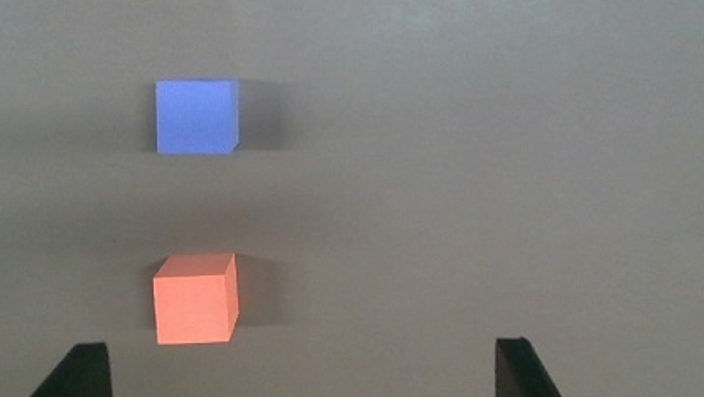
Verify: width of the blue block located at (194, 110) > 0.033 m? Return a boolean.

True

